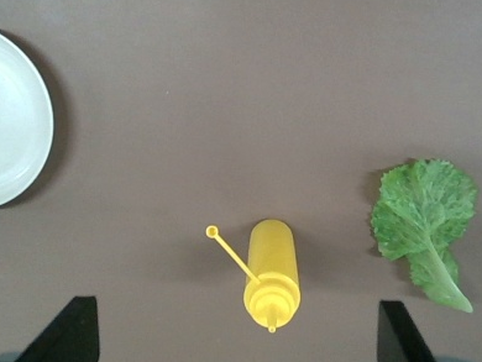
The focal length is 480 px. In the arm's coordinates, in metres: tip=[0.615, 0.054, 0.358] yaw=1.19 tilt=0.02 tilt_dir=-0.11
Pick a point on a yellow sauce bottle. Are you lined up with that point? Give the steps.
Yellow sauce bottle: pixel (272, 295)
Where the gripper would land: (259, 148)
Error right in the image ≈ 0.011 m
Error up in the image ≈ -0.098 m
Image right, in the arm's axes = (cos(yaw), sin(yaw)) = (cos(1.19), sin(1.19)) = (0.372, 0.928)
Image up, in the arm's axes = (-sin(yaw), cos(yaw)) = (-0.928, 0.372)
Move = error right × image right + error up × image up = 0.011 × (0.372, 0.928) + (-0.098) × (-0.928, 0.372) = (0.095, -0.026) m
New position = tip + move = (0.615, 0.054) + (0.095, -0.026) = (0.710, 0.028) m
Distance to move = √(0.095² + (-0.026)²) = 0.098 m
Lined up (within 0.02 m)? 0.098 ≥ 0.02, so no
